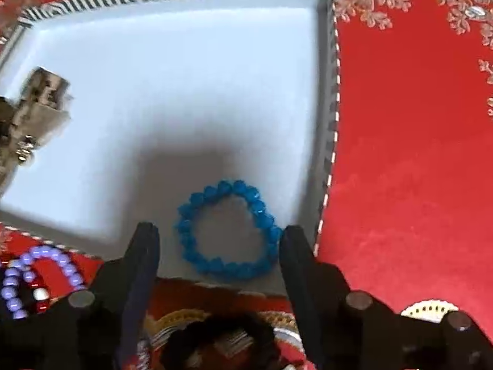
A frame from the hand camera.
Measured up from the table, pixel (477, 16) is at 0.0 centimetres.
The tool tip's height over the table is 7.4 centimetres.
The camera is 20.1 centimetres above the table.
